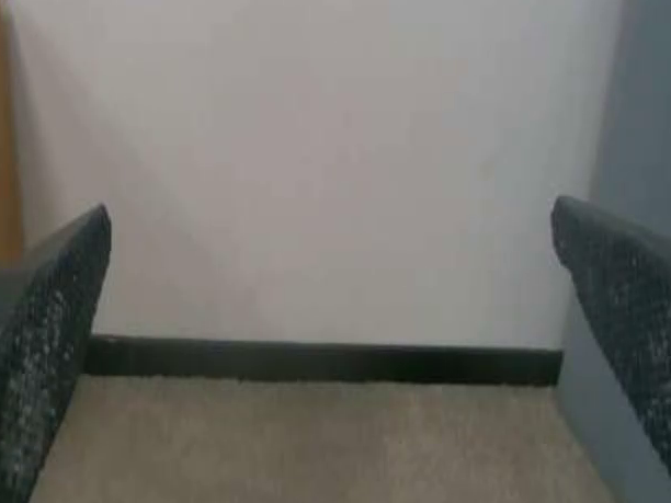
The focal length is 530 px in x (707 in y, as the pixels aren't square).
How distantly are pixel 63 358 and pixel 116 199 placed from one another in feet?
2.318

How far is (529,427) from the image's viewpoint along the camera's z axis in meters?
0.894

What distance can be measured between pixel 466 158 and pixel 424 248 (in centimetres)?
12.1

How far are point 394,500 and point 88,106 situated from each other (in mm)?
587

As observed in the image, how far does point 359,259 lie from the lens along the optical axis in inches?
32.96

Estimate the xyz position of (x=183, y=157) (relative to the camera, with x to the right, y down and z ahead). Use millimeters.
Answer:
(-221, -103, 748)

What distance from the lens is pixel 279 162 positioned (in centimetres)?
77.1

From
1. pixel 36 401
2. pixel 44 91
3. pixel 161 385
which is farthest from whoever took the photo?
pixel 161 385

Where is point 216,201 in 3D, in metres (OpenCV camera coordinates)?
(-0.178, -0.057, 0.775)

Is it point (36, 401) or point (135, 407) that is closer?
point (36, 401)

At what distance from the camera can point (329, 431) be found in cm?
82.2

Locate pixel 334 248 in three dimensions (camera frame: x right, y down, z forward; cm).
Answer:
(-0.4, -0.5, 82.6)

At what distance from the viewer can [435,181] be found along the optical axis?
2.672 ft

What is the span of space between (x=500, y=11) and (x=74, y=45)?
1.932 feet

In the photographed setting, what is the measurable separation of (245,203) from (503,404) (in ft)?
1.651

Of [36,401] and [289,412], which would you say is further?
[289,412]

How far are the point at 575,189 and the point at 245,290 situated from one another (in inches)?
20.44

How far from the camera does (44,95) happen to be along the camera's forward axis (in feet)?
2.271

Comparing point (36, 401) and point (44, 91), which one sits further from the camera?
point (44, 91)

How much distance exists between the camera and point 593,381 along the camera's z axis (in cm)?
81.4

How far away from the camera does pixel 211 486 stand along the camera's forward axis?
2.337ft

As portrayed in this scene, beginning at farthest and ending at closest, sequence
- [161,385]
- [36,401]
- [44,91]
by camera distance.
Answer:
[161,385], [44,91], [36,401]

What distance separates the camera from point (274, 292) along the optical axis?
834 millimetres
